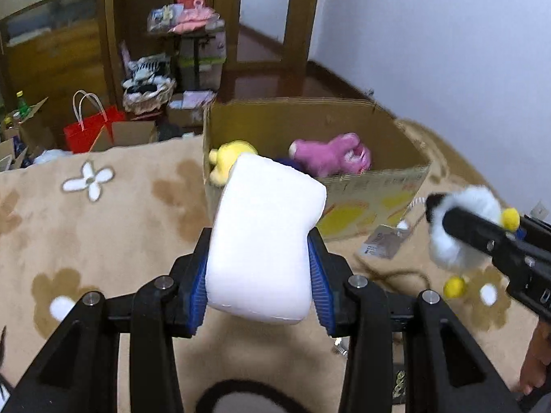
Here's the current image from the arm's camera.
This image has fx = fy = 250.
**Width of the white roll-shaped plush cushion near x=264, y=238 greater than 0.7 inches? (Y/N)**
Y

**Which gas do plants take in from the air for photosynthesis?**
Carbon dioxide

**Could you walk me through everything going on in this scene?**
A black gripper holds a puffy white object above a tan blanket patterned with flowers, while a second gripper on the right has a fluffy white item with yellow parts. Behind them is a cardboard box with pink and yellow plush toys in it. The background is a cluttered room with a red bag, more boxes and piles of belongings near a wooden doorway.

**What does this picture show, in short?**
Two black grippers hold soft white objects over a flowered blanket, with a cardboard box of plush toys behind them.

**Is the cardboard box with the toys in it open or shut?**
Open at the top

